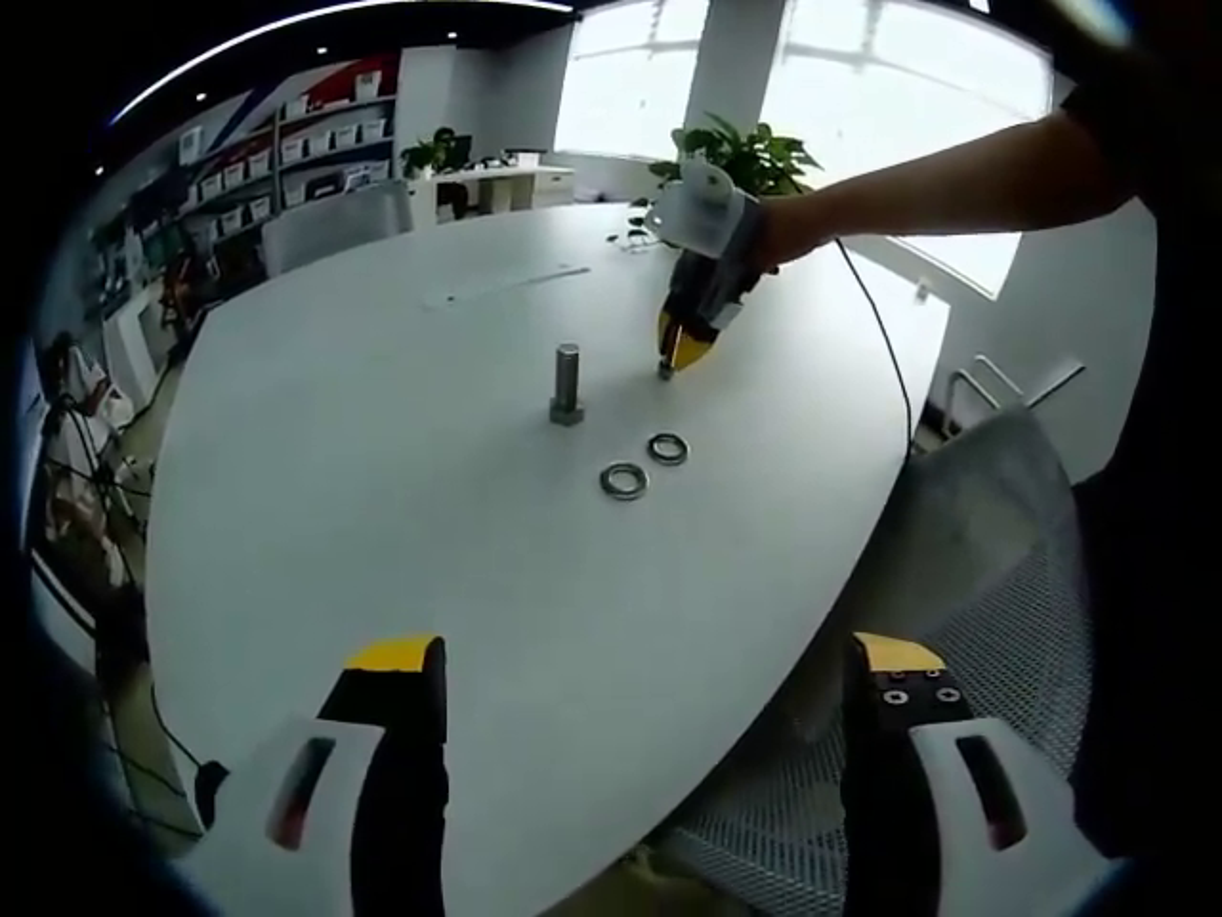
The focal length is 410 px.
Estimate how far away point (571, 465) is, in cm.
30.5
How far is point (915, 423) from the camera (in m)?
0.445
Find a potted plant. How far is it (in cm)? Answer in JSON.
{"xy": [766, 163], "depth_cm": 68.1}
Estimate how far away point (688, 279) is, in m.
0.361
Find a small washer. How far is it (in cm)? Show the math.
Pixel: (617, 469)
Edges: (600, 481), (648, 481)
Span in the image = 648 − 600 = 48 px
Actual span ≈ 3.6 cm
Depth = focal length × actual span ÷ span in the image = 410 × 3.6 ÷ 48 = 30.8 cm
